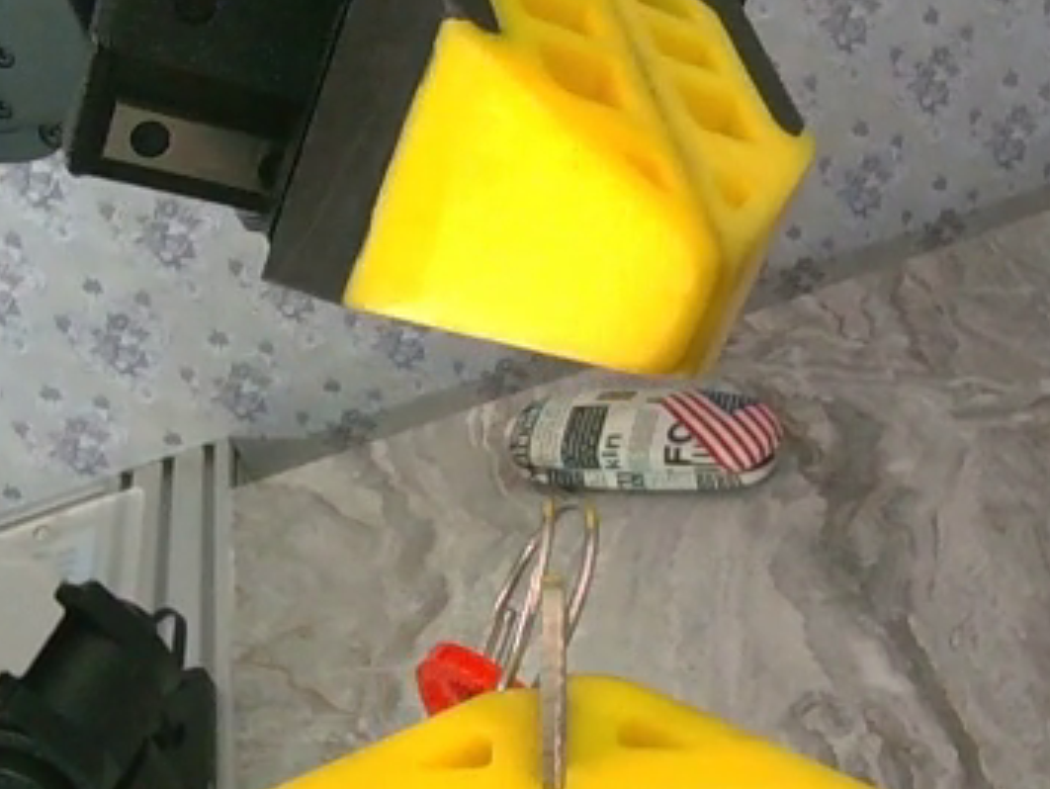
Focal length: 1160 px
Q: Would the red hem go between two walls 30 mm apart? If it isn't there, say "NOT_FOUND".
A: NOT_FOUND
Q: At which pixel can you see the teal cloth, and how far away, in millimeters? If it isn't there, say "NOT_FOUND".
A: NOT_FOUND
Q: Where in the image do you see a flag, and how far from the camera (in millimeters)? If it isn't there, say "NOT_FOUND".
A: (x=648, y=437), 655 mm
